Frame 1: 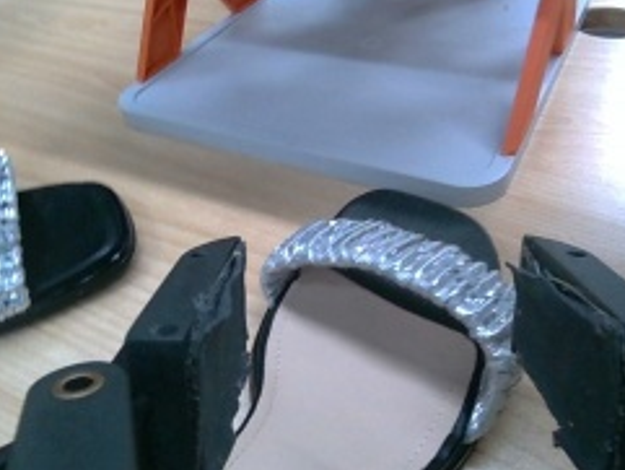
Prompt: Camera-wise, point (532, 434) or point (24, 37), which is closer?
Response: point (532, 434)

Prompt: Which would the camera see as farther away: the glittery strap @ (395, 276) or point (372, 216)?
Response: point (372, 216)

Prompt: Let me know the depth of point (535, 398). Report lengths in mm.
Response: 188 mm

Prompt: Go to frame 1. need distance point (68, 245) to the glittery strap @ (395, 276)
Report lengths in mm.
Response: 151 mm

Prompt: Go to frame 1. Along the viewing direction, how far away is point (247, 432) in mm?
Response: 169 mm

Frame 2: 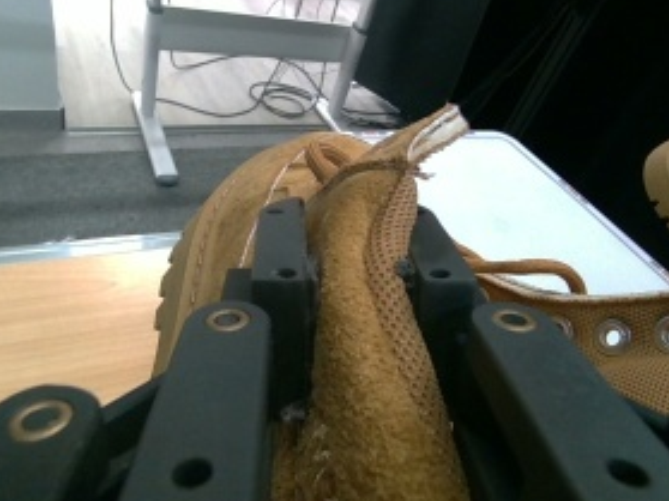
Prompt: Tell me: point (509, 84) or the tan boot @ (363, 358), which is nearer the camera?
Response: the tan boot @ (363, 358)

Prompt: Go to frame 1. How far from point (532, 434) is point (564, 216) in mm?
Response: 110 mm

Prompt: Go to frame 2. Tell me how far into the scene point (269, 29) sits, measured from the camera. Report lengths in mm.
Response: 1773 mm

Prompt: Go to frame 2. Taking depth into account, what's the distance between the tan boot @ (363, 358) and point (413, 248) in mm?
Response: 25 mm

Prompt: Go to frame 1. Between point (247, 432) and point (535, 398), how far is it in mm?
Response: 97 mm

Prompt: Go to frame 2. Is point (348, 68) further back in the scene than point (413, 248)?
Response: yep

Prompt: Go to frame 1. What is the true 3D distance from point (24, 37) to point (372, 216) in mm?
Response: 387 mm

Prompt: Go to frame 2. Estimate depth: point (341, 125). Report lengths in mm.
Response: 2112 mm

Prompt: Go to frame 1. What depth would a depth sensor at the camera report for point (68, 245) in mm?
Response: 247 mm

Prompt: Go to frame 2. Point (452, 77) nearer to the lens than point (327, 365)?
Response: nope

